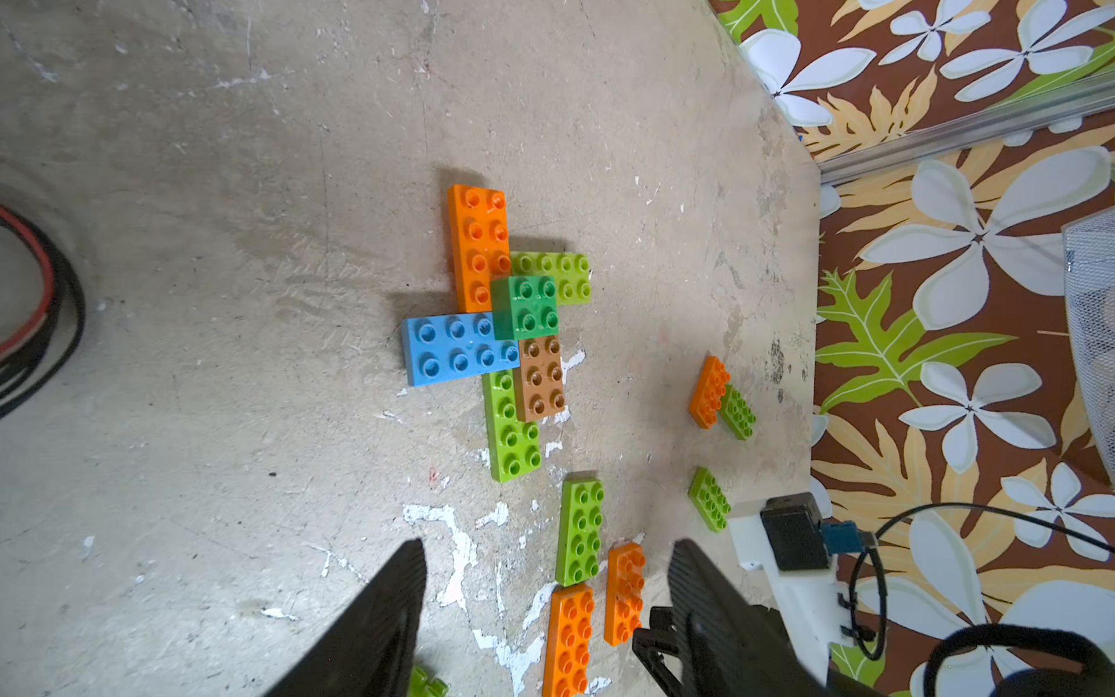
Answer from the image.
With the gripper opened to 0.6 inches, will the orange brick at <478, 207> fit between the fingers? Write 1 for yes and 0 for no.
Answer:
0
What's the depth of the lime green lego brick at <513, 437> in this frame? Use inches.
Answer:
9.3 inches
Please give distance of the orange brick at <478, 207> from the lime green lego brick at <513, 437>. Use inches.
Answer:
5.0 inches
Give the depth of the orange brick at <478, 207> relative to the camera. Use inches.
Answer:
8.4 inches
